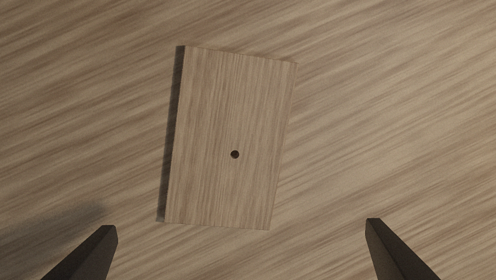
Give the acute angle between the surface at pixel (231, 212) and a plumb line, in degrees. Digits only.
90
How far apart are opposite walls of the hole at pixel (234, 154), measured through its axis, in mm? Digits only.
7
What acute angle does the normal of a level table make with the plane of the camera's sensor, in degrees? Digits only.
74
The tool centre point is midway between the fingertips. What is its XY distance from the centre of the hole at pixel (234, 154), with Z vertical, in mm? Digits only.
18
